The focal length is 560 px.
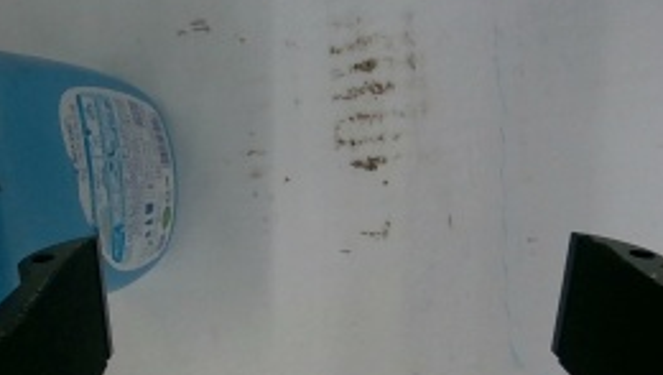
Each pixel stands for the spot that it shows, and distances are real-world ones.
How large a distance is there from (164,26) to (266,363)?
0.173 meters

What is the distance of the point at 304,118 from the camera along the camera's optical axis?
0.268m

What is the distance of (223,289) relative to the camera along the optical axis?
0.270 meters

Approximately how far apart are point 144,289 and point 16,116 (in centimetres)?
15.9

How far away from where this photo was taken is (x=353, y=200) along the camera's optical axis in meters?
0.270

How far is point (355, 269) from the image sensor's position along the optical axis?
0.271m

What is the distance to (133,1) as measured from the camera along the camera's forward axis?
0.264 m

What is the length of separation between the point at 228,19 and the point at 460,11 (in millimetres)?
108

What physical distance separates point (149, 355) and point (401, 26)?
0.203m

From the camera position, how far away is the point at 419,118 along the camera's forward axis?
0.885 feet

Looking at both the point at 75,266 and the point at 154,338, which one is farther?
the point at 154,338

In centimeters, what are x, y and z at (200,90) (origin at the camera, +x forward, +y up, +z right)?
(26.7, 4.7, -6.4)

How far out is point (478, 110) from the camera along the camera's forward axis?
10.65 inches

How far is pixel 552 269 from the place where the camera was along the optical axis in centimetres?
27.4

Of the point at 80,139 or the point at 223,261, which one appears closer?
the point at 80,139

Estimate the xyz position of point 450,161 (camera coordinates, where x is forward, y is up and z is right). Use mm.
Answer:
(271, 12, 55)

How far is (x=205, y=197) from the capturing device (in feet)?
0.881

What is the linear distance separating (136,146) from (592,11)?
0.695 feet

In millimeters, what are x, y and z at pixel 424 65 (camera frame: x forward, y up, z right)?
(269, 57, 42)

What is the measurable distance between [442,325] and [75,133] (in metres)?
0.192

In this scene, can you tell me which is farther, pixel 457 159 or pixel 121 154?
pixel 457 159

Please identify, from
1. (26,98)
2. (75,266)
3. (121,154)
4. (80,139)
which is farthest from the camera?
(121,154)

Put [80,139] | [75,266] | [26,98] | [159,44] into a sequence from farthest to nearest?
[159,44], [80,139], [26,98], [75,266]
